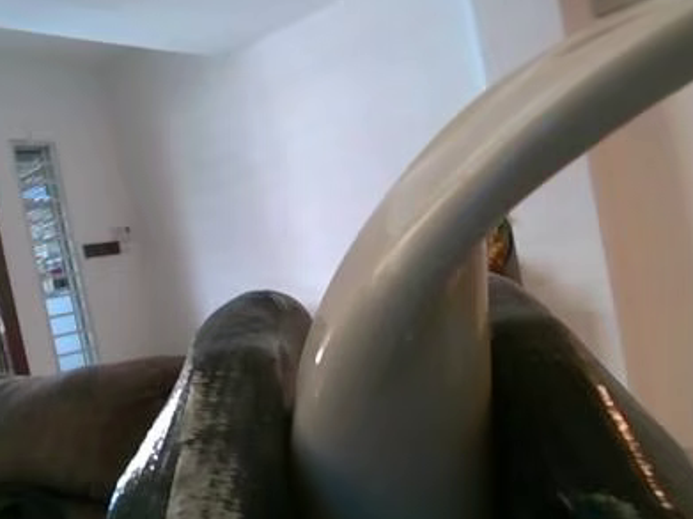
depth at point (x=488, y=449) ... 66 mm
sensor-to-point (x=296, y=500) distance ... 67 mm
point (x=458, y=489) depth value ... 65 mm
point (x=488, y=449) ↔ point (x=316, y=404) distance ... 16 mm
camera depth of point (x=284, y=438) ... 69 mm
point (x=389, y=482) camera distance ... 65 mm
estimated 3D distance, point (x=435, y=410) to point (x=284, y=438) ... 16 mm
point (x=458, y=489) → point (x=296, y=500) length ... 15 mm
